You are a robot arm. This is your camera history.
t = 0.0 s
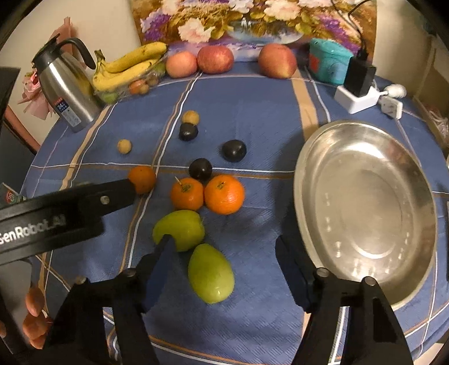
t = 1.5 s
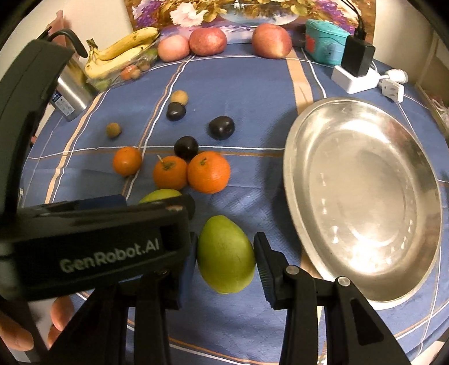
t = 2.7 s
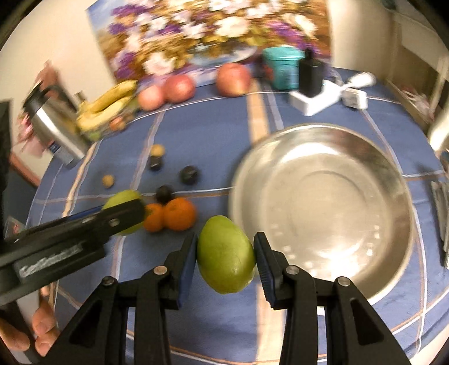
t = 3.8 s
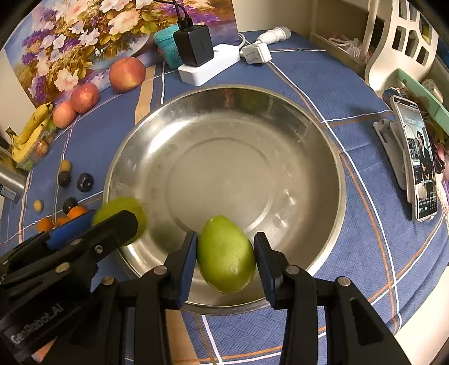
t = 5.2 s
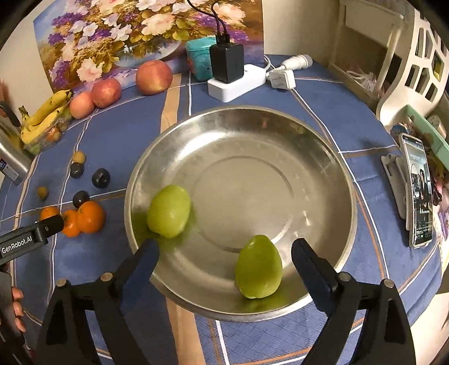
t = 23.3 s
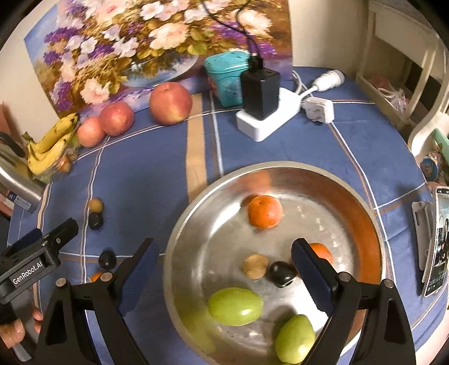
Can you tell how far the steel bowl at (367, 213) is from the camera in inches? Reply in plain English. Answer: That's 5.7 in.
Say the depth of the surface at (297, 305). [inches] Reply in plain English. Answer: Estimated at 5.6 in.
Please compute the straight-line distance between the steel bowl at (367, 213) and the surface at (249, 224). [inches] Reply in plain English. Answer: 5.4 in or so.
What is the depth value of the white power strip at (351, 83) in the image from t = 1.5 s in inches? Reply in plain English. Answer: Roughly 7.7 in from the viewpoint.
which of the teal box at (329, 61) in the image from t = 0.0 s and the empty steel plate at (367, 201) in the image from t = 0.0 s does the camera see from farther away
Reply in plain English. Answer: The teal box sits farther back.
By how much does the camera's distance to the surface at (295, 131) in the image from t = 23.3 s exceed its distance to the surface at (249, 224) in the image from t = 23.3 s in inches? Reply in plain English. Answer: The surface at (295, 131) in the image from t = 23.3 s sits 2.4 in further back.
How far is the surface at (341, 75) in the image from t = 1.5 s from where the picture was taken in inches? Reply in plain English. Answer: Around 8.1 in.
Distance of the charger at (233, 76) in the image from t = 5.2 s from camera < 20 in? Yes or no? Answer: Yes.
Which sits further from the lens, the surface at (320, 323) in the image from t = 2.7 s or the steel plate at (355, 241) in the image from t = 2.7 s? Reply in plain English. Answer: The steel plate at (355, 241) in the image from t = 2.7 s is deeper.
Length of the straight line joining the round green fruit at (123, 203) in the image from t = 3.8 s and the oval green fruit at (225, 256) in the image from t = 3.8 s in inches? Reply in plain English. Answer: Estimated: 3.4 in.
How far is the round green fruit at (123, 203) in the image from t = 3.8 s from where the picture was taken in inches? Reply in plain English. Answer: Looks like 4.8 in.
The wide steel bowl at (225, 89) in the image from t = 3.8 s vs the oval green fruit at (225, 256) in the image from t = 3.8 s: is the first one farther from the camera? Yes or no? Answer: Yes.
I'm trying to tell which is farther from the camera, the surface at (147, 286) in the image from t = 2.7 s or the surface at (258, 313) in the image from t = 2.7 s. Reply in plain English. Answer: The surface at (258, 313) in the image from t = 2.7 s is the farther one.
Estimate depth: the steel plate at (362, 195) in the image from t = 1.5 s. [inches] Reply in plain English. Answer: The steel plate at (362, 195) in the image from t = 1.5 s sits about 5.8 in away.
